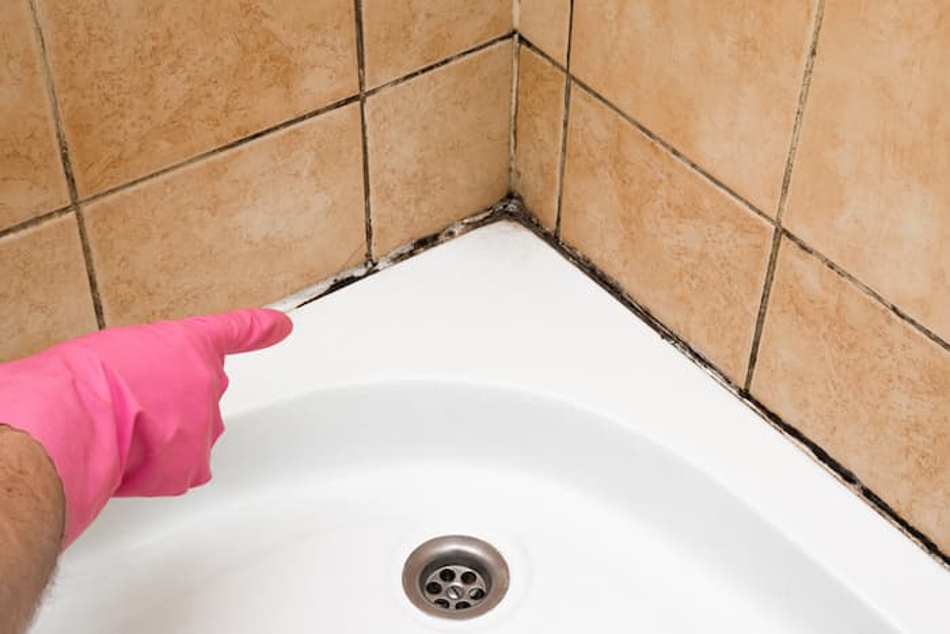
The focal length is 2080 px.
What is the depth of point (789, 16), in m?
1.224
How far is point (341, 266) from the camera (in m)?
1.475
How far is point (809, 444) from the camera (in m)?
1.359
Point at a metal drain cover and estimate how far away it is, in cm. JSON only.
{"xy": [455, 577], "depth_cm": 141.3}
